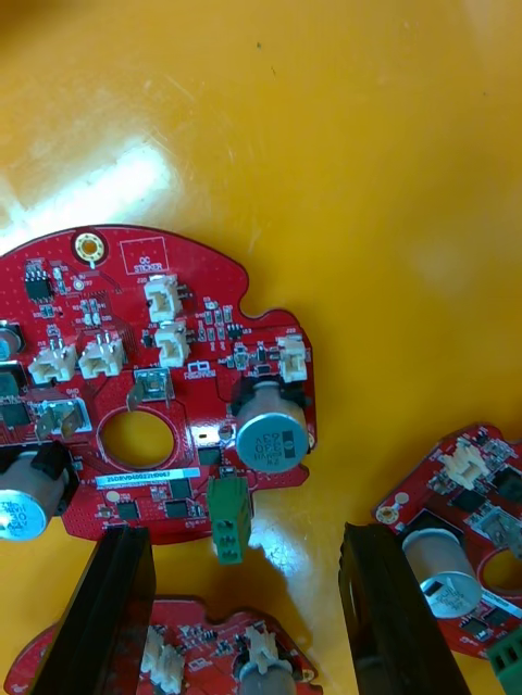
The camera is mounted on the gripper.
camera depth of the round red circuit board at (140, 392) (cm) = 10.2
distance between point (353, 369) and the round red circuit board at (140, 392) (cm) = 5.4
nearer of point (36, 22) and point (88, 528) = point (36, 22)
